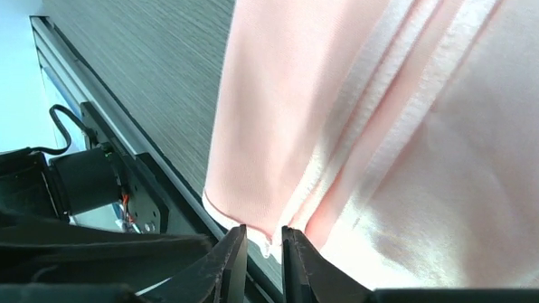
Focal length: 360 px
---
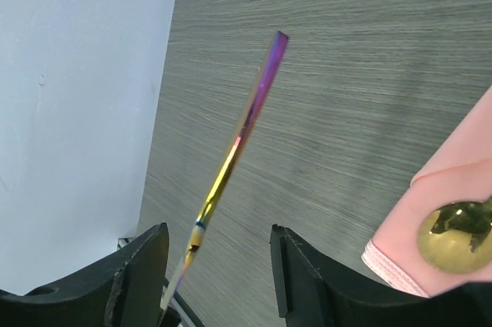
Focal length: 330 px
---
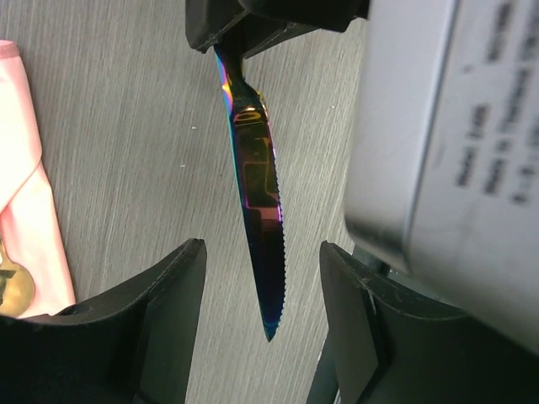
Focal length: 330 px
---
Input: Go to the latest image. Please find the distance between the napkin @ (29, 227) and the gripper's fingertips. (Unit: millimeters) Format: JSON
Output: {"result_mm": 237}
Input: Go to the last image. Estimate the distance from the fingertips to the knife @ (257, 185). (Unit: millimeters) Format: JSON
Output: {"result_mm": 27}
